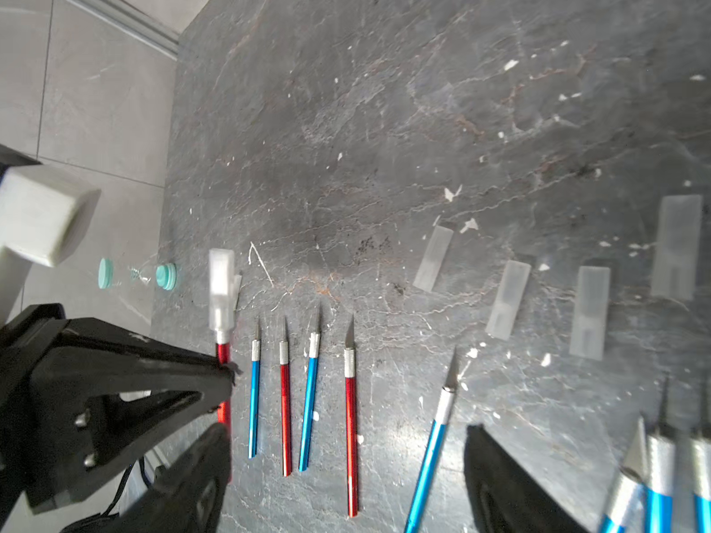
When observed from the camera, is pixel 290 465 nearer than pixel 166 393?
No

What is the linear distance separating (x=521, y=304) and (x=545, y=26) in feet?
0.477

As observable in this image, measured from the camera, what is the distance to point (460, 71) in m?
0.201

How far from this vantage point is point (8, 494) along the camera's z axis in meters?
0.106

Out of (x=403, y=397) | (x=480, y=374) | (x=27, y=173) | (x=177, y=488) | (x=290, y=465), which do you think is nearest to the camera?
(x=177, y=488)

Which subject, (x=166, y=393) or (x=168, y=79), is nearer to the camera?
(x=166, y=393)

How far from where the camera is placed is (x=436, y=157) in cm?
20.8

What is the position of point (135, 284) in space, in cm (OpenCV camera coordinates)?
(-45.7, 3.5, 61.6)

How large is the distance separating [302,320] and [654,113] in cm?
26.3

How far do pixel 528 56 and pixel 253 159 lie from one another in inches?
11.55

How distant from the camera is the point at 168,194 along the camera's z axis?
0.554 meters

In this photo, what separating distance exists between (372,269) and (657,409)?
0.166 m

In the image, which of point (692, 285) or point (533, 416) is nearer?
point (692, 285)

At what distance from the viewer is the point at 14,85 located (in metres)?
0.476

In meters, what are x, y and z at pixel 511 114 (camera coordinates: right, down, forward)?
(0.091, -0.083, 0.179)

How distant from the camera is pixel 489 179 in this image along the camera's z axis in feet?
0.607

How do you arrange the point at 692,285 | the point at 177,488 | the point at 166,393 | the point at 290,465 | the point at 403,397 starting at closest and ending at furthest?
the point at 177,488 → the point at 692,285 → the point at 166,393 → the point at 403,397 → the point at 290,465

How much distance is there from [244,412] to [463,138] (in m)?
0.334

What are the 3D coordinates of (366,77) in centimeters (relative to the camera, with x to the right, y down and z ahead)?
(0.9, -14.9, 25.4)

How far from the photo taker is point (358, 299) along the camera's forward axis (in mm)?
244

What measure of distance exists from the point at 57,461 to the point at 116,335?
0.168 feet

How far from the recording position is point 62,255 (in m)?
0.116

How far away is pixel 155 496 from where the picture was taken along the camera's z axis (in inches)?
2.55
